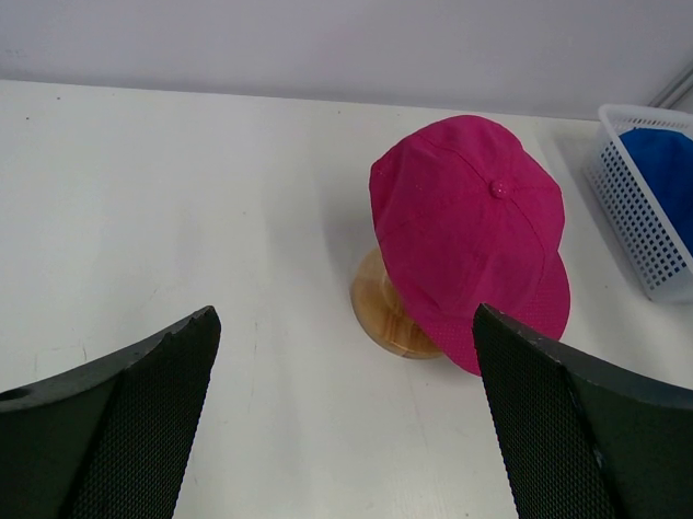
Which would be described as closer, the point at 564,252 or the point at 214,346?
the point at 214,346

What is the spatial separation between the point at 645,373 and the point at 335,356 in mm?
413

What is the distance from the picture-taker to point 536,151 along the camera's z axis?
2.427 feet

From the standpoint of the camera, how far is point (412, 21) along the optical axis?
0.612 meters

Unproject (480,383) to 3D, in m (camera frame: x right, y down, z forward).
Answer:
(0.154, 0.143, 0.489)

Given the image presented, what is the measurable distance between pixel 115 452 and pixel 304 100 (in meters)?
0.654

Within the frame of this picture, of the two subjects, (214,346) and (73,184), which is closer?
(214,346)

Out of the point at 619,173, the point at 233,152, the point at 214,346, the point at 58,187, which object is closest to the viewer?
the point at 214,346

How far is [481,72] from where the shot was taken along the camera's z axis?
71.3 cm

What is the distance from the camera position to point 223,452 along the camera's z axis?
0.394m

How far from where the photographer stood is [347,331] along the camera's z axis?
0.485m

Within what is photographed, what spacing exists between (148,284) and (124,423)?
1.348ft

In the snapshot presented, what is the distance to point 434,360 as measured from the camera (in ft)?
1.609

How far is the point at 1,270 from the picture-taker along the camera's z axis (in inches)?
17.10

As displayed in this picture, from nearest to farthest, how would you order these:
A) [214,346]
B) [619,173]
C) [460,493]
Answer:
[214,346]
[460,493]
[619,173]

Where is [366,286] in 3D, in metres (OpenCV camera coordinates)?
(0.023, 0.031, 0.500)

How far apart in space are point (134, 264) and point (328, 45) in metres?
0.407

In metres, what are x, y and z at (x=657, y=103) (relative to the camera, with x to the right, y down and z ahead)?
(0.635, -0.319, 0.863)

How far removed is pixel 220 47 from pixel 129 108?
15.0 centimetres

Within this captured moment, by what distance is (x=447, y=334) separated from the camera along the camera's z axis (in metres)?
0.412

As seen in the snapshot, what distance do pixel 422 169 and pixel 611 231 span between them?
49.5cm

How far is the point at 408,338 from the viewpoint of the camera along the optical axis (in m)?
0.476
